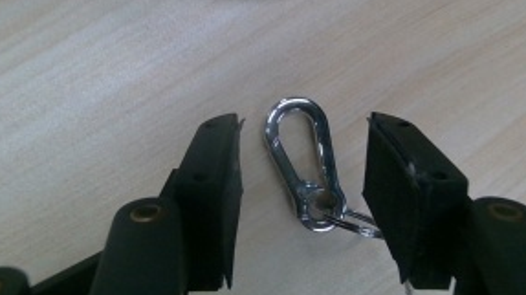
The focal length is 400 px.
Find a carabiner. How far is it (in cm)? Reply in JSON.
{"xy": [321, 209], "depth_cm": 14.5}
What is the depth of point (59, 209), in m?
0.128
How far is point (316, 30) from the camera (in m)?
0.147
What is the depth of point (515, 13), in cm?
16.6
